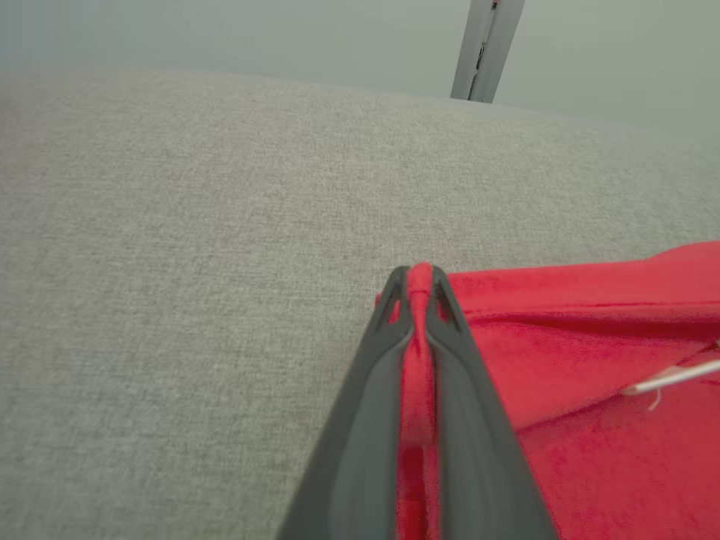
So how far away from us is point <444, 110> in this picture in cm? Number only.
28.9

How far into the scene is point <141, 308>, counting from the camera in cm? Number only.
14.9

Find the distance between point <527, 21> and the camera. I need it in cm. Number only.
49.4

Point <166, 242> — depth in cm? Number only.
17.0

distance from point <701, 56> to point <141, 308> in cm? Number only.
81.8

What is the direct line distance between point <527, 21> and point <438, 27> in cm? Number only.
13.3

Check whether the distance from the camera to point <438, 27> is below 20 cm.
No

